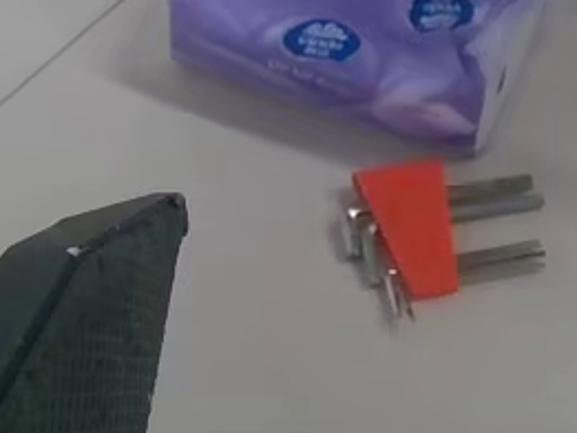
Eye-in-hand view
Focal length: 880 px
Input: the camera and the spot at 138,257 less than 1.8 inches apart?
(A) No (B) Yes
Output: A
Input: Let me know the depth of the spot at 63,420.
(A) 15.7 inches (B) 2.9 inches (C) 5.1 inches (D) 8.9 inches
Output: B
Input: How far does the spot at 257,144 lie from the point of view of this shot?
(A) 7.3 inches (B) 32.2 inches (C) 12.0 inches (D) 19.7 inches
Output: C
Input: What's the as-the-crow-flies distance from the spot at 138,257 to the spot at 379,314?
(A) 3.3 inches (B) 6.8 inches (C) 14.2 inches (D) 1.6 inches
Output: B
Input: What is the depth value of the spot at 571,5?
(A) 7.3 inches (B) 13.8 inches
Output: B
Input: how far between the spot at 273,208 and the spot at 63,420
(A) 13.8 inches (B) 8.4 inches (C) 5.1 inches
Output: B
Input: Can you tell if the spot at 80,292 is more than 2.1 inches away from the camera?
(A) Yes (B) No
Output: A
